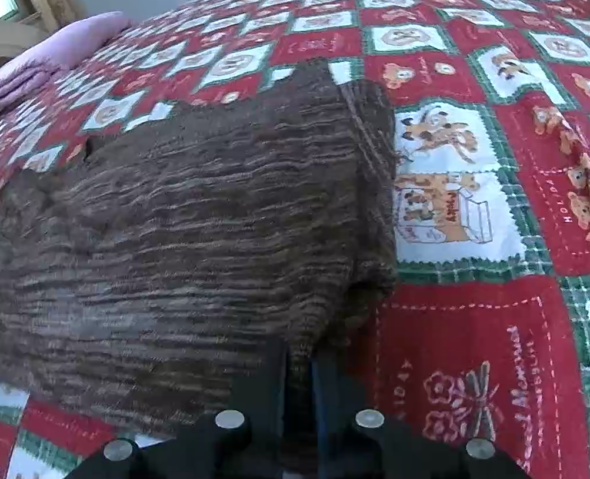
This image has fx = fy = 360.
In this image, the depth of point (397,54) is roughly 12 inches.
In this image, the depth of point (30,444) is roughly 5 inches.
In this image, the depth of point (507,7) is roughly 14 inches.
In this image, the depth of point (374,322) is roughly 5 inches.
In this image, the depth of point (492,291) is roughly 5 inches.
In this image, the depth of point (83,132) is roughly 16 inches.
